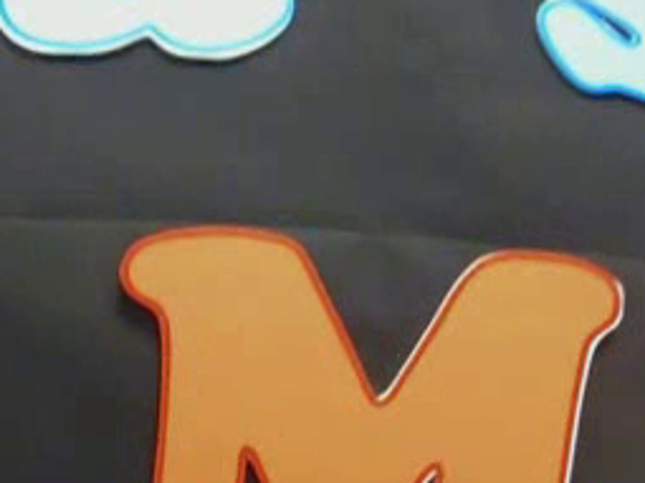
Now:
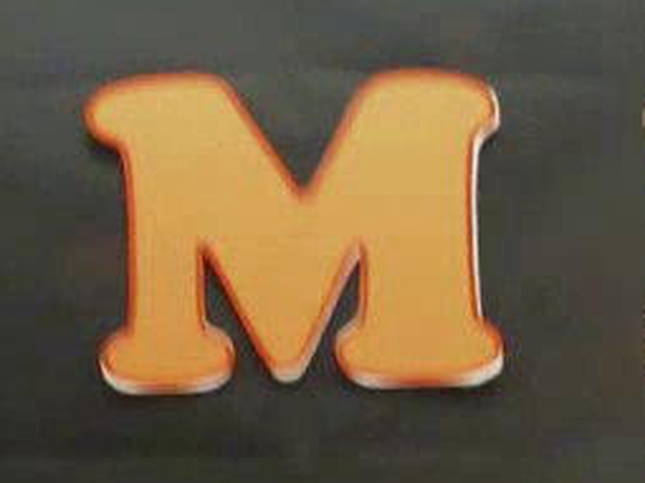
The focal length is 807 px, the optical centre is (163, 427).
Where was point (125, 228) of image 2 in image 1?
[155, 415]
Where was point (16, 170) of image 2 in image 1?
[26, 318]
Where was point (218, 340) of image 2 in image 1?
out of view
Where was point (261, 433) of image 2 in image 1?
out of view
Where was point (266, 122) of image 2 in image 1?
[342, 295]
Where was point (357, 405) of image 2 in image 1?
out of view
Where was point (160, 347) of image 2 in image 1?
out of view
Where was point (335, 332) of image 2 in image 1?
out of view
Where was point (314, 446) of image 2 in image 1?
out of view
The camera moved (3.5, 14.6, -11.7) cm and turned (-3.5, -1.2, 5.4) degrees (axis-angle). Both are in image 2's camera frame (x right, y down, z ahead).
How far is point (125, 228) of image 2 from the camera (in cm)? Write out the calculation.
Same point in image 1: (155, 415)
Lens distortion: too large to triangulate
Depth ≈ 67.5 cm
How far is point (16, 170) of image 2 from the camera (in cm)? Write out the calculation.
Same point in image 1: (26, 318)
Lens distortion: too large to triangulate
Depth ≈ 67.4 cm
